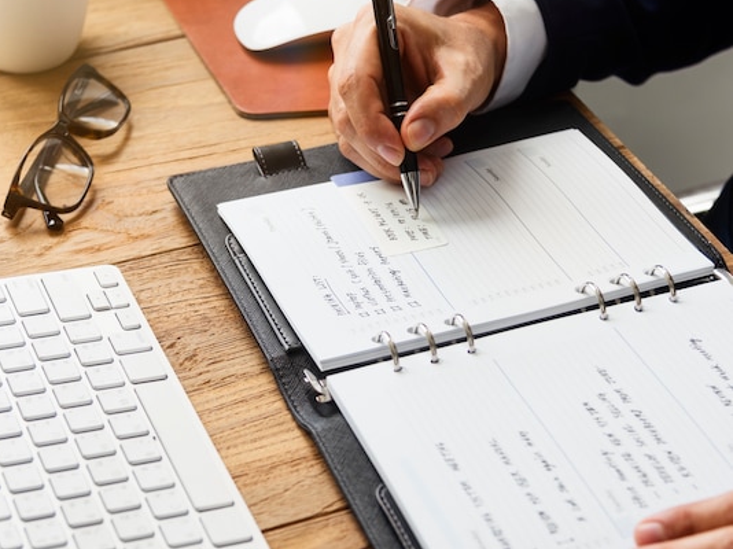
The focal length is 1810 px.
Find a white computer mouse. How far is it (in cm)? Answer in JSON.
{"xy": [301, 13], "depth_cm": 113.4}
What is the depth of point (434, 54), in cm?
104.6
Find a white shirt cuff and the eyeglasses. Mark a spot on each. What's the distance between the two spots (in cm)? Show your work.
White shirt cuff: pixel (511, 11), depth ≈ 105.8 cm
Eyeglasses: pixel (62, 153), depth ≈ 102.9 cm
Offset across the image ≈ 27.3 cm
Depth offset = 105.8 - 102.9 = 2.9 cm
Total distance = sqrt(offset across the image^2 + depth offset^2) = sqrt(27.3^2 + 2.9^2) = 27.5 cm
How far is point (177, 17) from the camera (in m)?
1.16
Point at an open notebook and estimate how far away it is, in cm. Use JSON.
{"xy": [494, 393], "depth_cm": 88.2}
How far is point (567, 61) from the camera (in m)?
1.08
